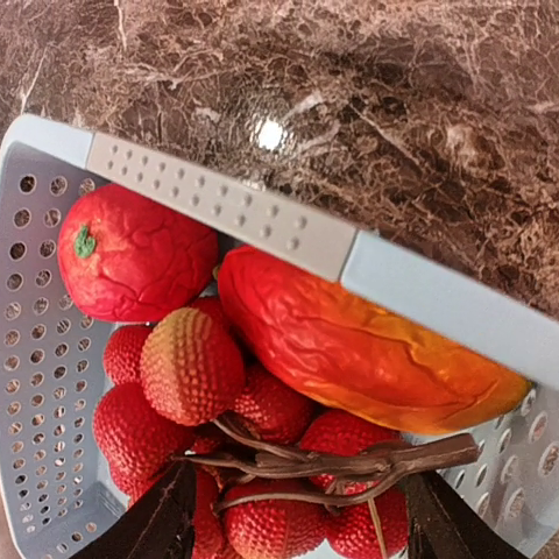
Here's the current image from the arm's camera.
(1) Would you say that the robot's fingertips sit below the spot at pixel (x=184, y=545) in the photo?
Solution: no
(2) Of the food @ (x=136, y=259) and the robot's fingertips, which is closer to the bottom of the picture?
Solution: the robot's fingertips
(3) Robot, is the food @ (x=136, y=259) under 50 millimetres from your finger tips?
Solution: no
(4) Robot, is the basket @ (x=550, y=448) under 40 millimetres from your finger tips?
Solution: no
